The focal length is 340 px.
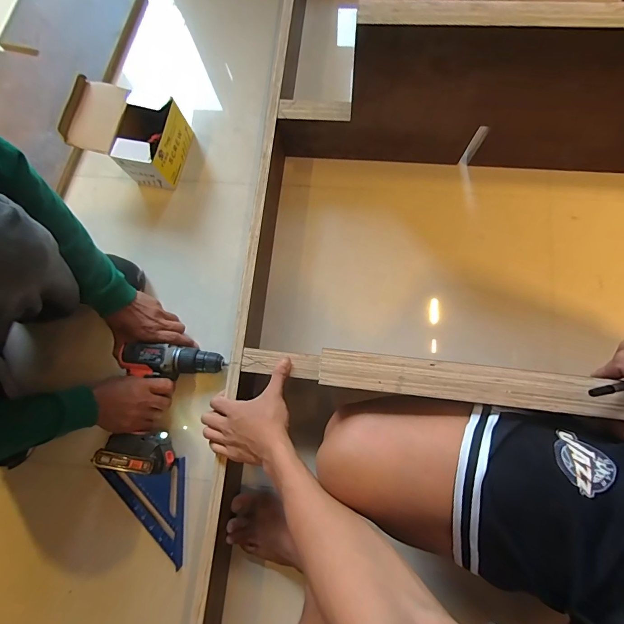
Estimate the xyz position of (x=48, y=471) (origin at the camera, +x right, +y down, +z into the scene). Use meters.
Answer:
(-0.481, 0.291, 0.626)

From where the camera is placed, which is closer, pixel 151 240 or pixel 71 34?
pixel 151 240

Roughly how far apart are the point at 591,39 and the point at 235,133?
0.63m

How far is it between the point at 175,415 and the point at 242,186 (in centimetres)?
49.5

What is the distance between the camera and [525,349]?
619mm

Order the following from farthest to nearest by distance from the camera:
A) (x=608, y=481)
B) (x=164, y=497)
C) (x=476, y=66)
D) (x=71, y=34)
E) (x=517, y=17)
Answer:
1. (x=71, y=34)
2. (x=164, y=497)
3. (x=476, y=66)
4. (x=517, y=17)
5. (x=608, y=481)

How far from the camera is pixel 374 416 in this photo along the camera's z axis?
370mm

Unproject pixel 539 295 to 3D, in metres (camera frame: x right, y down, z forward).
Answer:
(0.435, -0.032, 0.658)

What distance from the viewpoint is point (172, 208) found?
0.75 meters

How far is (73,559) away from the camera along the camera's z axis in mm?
590

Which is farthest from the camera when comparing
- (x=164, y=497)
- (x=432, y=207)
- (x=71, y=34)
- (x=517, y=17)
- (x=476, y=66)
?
(x=71, y=34)

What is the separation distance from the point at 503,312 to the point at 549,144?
31.3 cm

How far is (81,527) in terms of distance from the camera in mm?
612

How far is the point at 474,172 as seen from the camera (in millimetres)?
710

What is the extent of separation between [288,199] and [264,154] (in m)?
0.12

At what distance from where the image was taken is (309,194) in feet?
2.42

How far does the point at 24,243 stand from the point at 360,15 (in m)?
0.48

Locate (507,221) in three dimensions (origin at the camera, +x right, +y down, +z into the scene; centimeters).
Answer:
(39.6, -18.4, 69.7)

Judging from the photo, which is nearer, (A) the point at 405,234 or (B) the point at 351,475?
(B) the point at 351,475

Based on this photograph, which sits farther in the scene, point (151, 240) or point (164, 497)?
point (151, 240)

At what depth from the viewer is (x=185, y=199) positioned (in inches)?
29.61

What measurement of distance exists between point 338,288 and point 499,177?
403 mm

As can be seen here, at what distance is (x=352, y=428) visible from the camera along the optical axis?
36.9 centimetres
